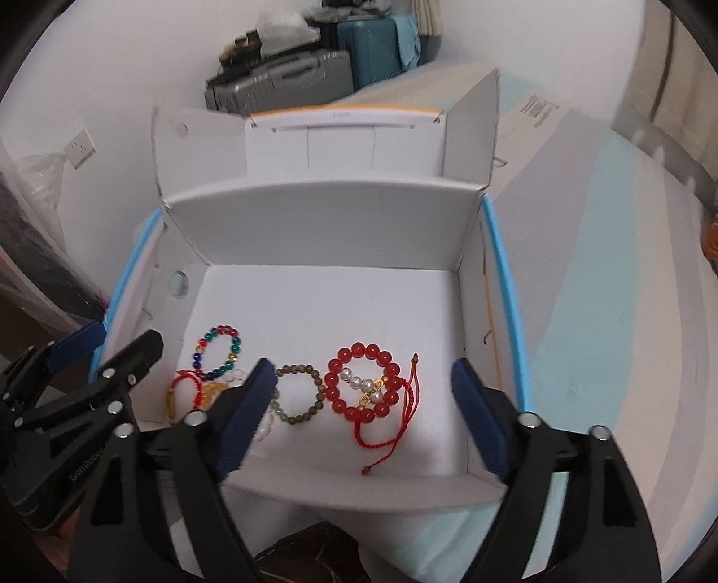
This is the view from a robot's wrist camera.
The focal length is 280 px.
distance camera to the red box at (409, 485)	No red box in this image
camera-to-box at (332, 305) distance	12 inches
camera-to-surface at (479, 369) distance	8 inches
the surface at (437, 228) depth	10 inches
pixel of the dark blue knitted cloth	No dark blue knitted cloth in this image
